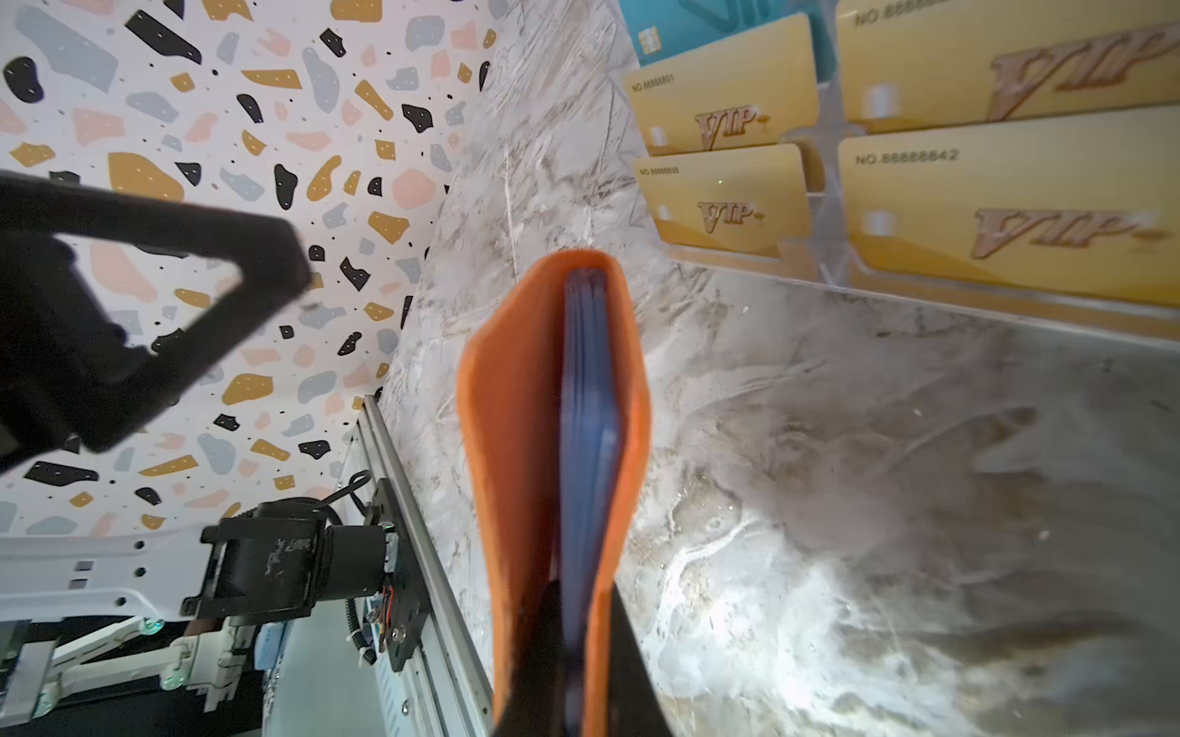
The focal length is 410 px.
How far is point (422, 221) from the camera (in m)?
0.640
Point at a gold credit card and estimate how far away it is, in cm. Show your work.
Position in the image: (1030, 203)
Edges: (1009, 123), (1009, 285)
Span in pixels = 285 - 123 = 162 px
Real span ≈ 4.4 cm
Distance from the camera = focal length * real span / span in pixels = 410 * 4.4 / 162 = 11.1 cm
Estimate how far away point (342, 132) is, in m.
0.558
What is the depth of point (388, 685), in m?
0.373
